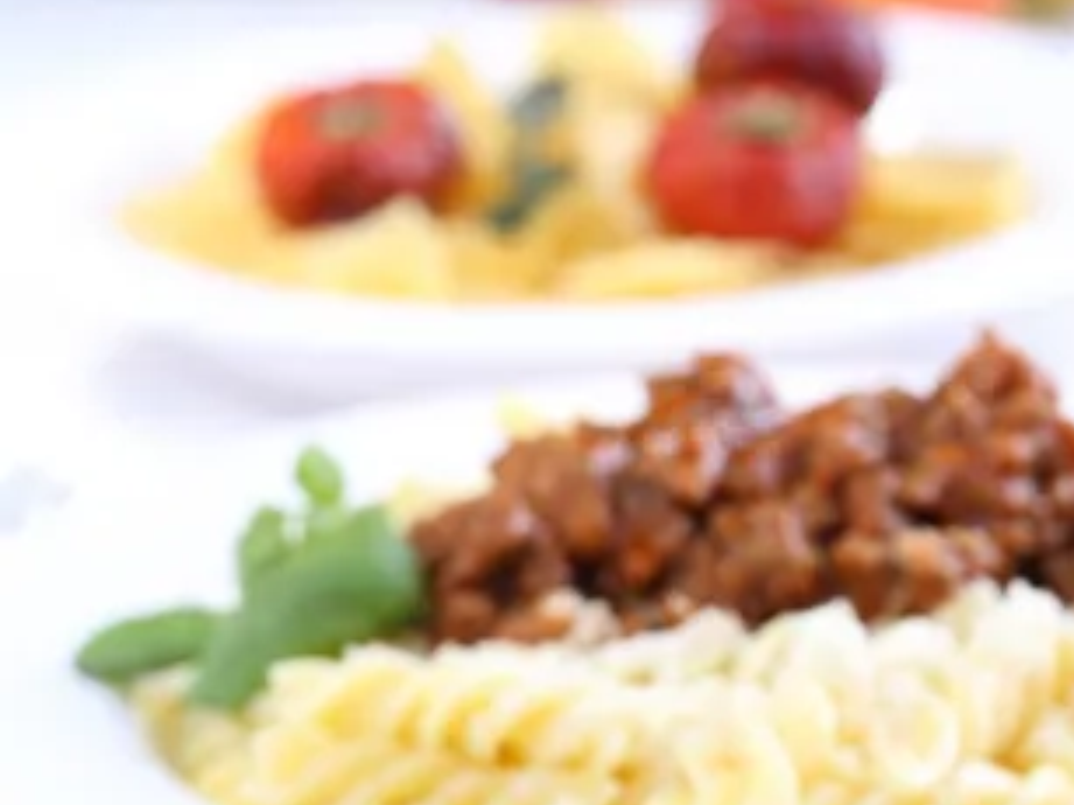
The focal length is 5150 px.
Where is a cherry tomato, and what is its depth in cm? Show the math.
Position in the image: (757, 166)
Opposite edges: (645, 173), (858, 159)
Apparent span = sqrt((858 - 645)**2 + (173 - 159)**2) = 213 px
Actual span ~ 4.6 cm
Distance from the camera = focal length * actual span / apparent span = 5150 * 4.6 / 213 = 111.2 cm
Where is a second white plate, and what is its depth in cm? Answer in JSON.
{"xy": [435, 351], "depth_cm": 101.1}
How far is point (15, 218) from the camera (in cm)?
109.6
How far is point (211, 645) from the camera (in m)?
0.85
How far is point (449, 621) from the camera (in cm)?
85.7
